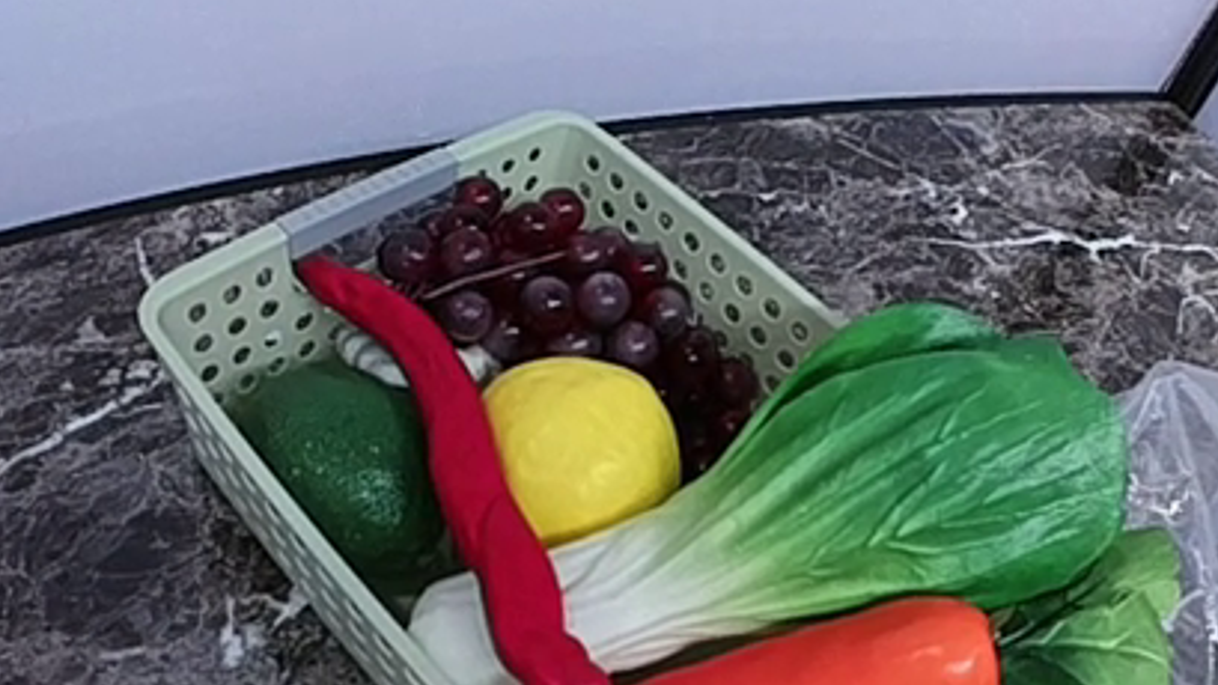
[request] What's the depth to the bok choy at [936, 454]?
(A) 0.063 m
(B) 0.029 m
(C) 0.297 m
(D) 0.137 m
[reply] C
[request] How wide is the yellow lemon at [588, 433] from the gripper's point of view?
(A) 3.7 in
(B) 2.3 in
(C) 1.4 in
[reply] B
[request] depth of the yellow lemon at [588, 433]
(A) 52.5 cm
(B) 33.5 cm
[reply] B
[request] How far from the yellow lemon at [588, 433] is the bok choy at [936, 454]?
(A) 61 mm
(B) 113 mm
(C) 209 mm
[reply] B
